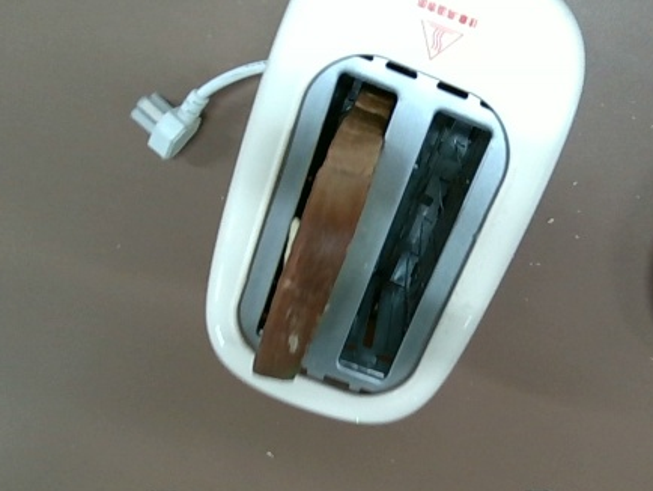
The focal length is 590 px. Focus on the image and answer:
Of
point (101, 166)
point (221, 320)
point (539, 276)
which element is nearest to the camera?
point (221, 320)

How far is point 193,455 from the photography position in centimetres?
51.4

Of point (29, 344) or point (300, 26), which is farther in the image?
point (29, 344)

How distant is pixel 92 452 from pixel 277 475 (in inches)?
6.57

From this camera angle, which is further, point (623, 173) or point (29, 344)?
point (29, 344)

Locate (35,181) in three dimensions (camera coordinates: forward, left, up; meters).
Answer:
(0.452, 0.211, 0.046)

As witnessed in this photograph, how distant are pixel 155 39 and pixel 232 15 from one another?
0.055 meters

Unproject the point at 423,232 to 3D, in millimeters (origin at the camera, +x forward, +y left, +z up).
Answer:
(269, -45, 6)

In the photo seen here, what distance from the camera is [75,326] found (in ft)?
1.602

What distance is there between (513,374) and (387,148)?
26.9 cm

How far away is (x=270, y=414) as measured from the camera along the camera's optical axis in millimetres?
489

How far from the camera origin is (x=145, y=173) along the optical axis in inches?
17.19

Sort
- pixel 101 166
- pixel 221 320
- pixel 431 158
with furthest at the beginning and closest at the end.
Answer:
pixel 101 166, pixel 221 320, pixel 431 158

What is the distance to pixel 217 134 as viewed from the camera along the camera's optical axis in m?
0.418

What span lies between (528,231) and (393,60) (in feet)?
0.711

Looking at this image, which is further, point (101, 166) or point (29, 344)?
point (29, 344)

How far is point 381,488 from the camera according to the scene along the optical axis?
1.626 ft

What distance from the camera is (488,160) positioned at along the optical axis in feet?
0.787

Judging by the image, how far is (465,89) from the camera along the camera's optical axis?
9.08 inches

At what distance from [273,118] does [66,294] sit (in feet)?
1.015

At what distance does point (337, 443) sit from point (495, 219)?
30.8 cm

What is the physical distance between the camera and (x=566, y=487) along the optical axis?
0.466 metres

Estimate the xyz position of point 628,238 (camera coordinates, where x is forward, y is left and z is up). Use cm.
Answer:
(39.3, -21.4, 0.5)
